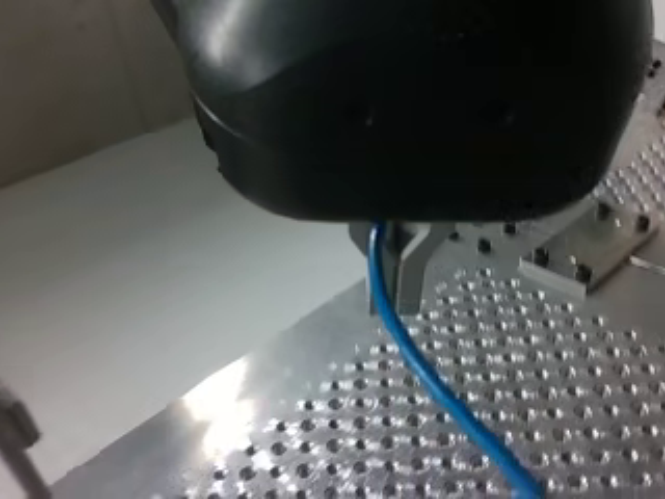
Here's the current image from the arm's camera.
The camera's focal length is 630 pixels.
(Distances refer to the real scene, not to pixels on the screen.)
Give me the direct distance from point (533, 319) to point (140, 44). 8.0 feet
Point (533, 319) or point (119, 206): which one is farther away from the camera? point (119, 206)
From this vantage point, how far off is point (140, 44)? 8.2 feet
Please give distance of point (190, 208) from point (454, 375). 5.8 feet
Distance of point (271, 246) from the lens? 5.9 feet
